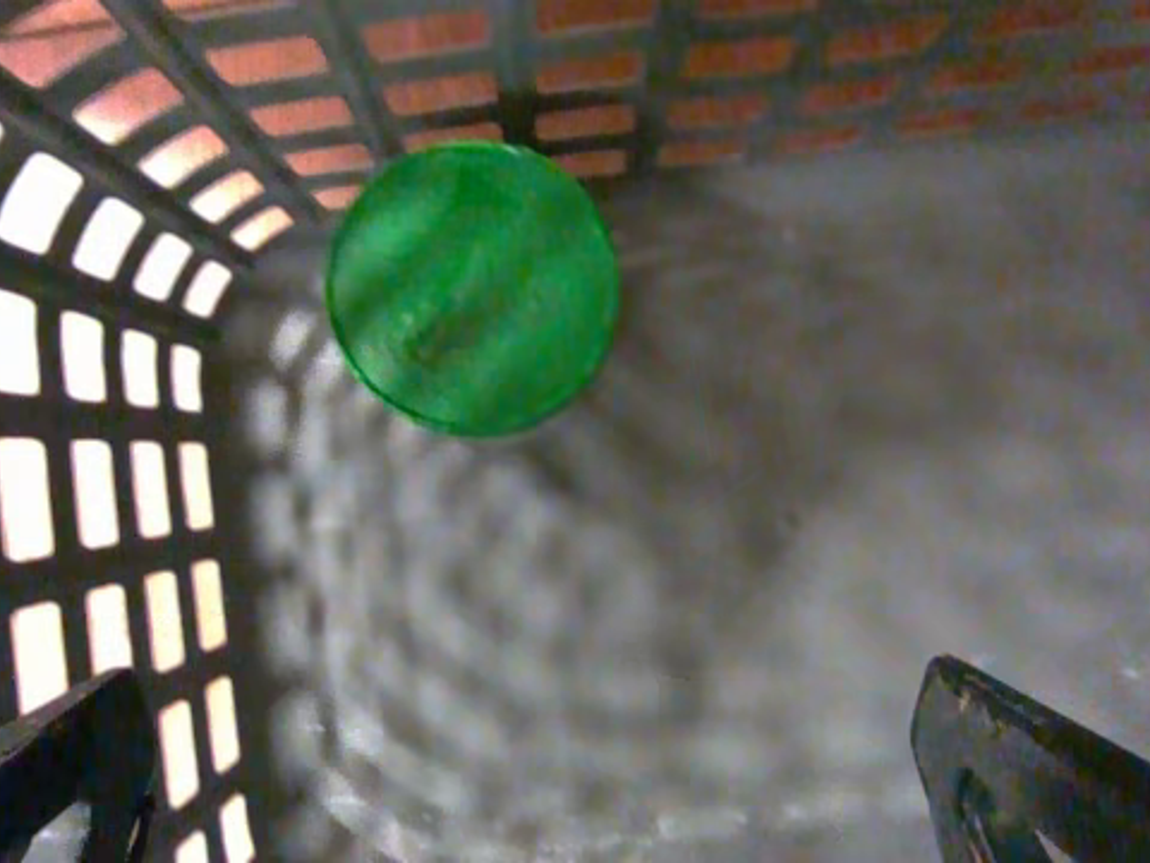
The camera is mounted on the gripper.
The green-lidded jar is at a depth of 16.8 cm.
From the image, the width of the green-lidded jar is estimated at 6.3 cm.
